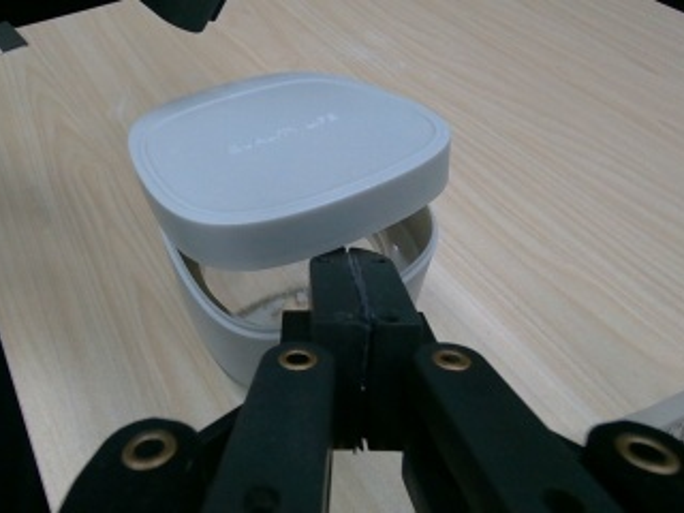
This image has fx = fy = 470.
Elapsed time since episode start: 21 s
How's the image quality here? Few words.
Slightly soft and grainy, usable

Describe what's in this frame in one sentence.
A black robot gripper with closed jaws is in front of a light grey container on a wood-grain table, with its lid sitting tilted and partly open.

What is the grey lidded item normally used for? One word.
Storage

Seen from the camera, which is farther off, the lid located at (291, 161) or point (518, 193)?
point (518, 193)

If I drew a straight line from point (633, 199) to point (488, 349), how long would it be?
about 149 millimeters

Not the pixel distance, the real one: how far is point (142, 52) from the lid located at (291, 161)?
about 336 millimeters

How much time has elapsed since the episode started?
21 s

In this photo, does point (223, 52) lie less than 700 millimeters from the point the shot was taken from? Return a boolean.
true

